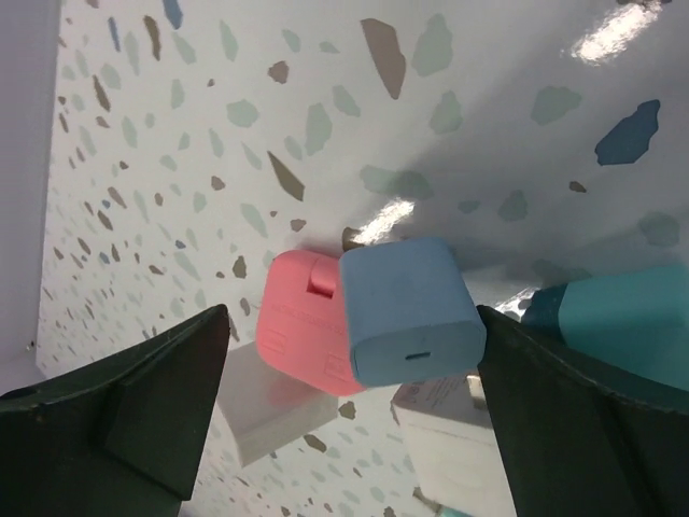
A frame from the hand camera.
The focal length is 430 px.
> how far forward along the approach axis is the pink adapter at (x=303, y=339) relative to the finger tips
13 millimeters.
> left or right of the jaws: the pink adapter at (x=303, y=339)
Left.
